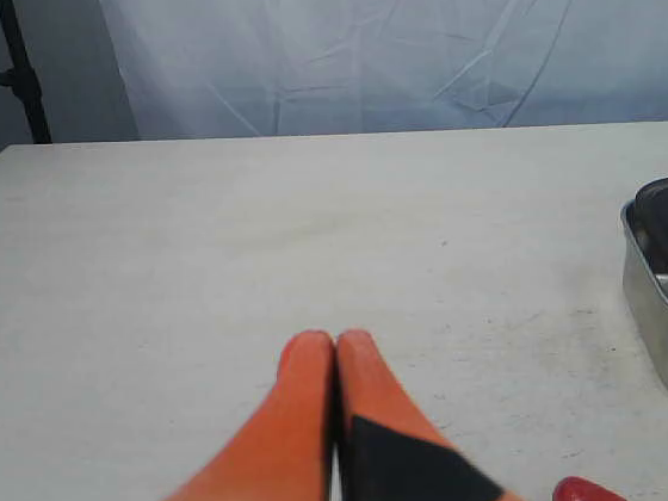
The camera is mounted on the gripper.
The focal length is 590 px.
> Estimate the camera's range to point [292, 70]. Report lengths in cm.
72.4 cm
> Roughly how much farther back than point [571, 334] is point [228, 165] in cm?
24.2 cm
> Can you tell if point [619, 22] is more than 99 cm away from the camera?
no
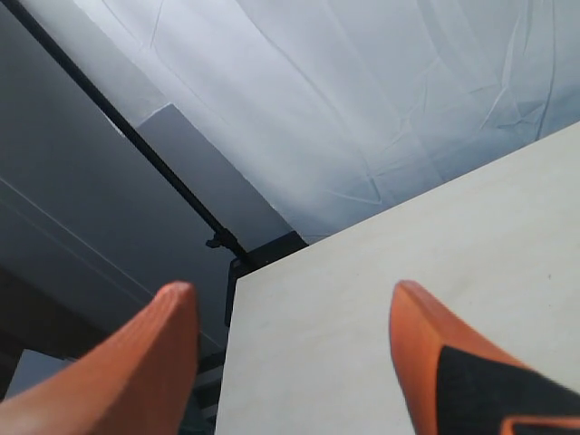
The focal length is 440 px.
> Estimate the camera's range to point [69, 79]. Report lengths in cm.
85.1 cm
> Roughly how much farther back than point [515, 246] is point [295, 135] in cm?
19.4 cm
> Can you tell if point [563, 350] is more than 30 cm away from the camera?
yes
